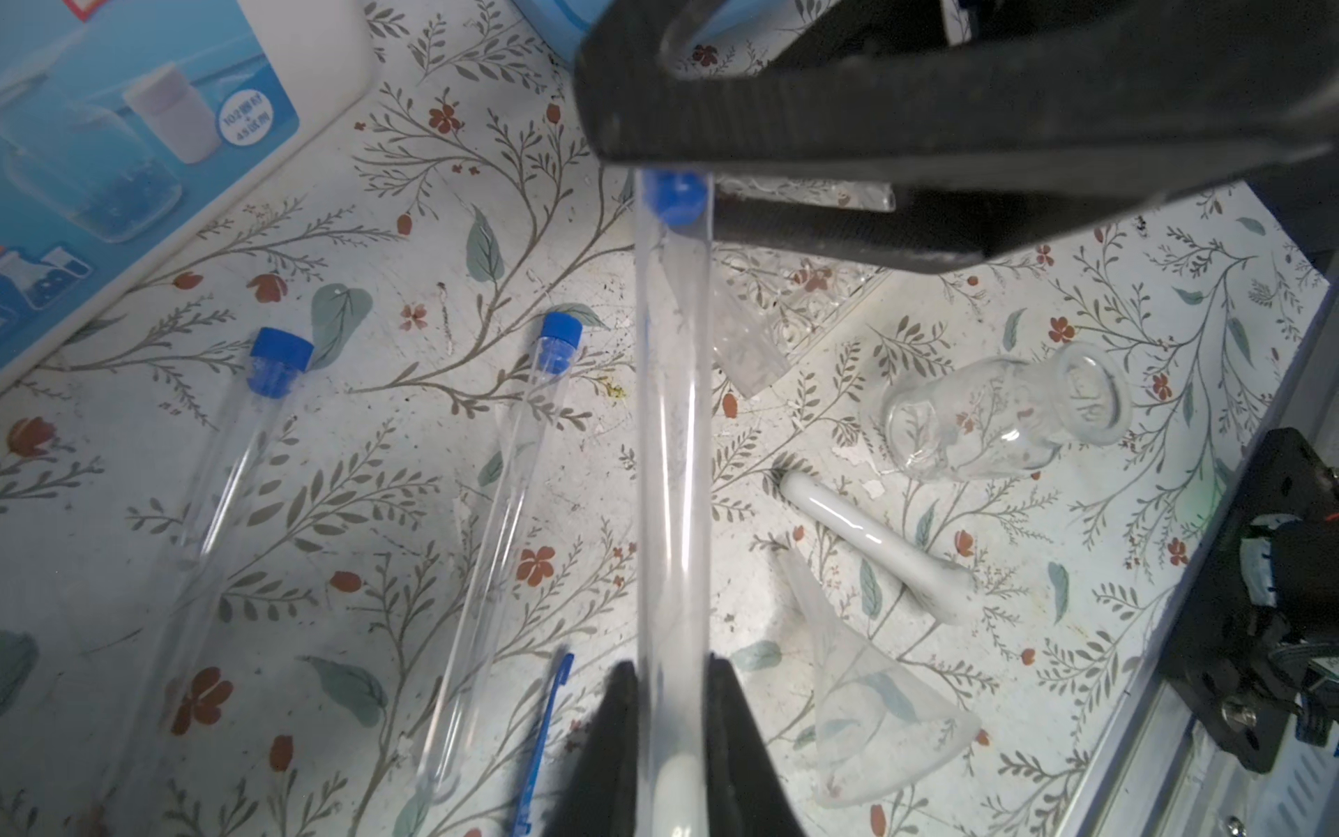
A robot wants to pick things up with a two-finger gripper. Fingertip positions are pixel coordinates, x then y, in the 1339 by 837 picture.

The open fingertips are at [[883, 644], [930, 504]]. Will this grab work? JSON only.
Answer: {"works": false, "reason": "blocked"}

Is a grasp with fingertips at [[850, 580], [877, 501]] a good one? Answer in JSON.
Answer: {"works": true}

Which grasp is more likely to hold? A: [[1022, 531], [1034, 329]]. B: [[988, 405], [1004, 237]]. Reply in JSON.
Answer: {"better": "A", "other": "finger_hits_object"}

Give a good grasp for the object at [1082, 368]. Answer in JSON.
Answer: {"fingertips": [[1010, 485], [1026, 359]]}

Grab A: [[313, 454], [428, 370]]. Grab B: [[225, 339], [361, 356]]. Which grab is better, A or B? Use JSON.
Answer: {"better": "B", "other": "misses"}

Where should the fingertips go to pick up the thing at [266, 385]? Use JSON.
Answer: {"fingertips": [[228, 360], [345, 382]]}

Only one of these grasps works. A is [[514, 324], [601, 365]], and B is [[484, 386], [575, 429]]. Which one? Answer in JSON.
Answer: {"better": "A", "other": "misses"}

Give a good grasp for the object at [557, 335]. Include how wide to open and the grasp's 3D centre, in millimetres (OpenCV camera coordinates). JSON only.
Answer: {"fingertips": [[512, 337], [601, 365]], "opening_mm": 37, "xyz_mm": [-46, -26, 192]}

